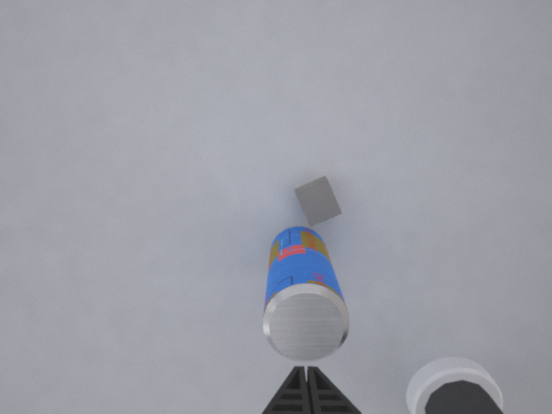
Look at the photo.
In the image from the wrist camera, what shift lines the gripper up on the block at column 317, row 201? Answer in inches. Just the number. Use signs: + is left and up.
[-1.0, 0.8]
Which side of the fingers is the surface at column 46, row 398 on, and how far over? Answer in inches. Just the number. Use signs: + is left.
10.2
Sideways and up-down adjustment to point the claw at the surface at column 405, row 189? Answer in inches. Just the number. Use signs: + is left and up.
[-4.2, 1.1]
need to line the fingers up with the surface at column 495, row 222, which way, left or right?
right
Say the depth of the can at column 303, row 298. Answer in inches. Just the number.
8.4
